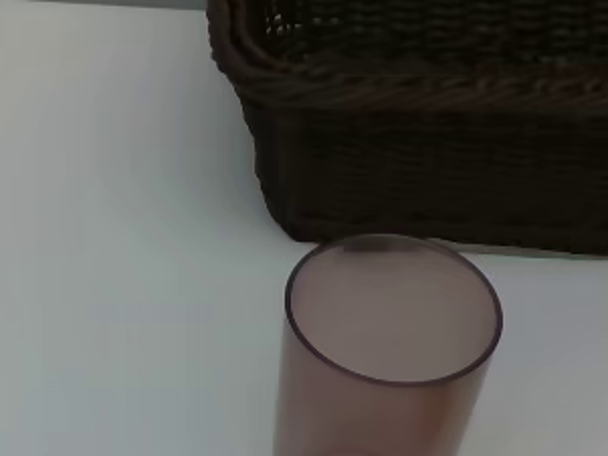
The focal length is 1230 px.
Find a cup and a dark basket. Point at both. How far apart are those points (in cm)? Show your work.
Cup: at (390, 337), depth: about 44.0 cm
Dark basket: at (592, 85), depth: about 47.1 cm
Offset across the image: about 12.6 cm
Depth offset = 47.1 - 44.0 = 3.1 cm
Straight-line distance = sqrt(offset across the image^2 + depth offset^2) = sqrt(12.6^2 + 3.1^2) = 13.0 cm
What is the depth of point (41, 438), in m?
0.484
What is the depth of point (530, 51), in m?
0.648
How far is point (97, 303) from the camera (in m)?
0.534
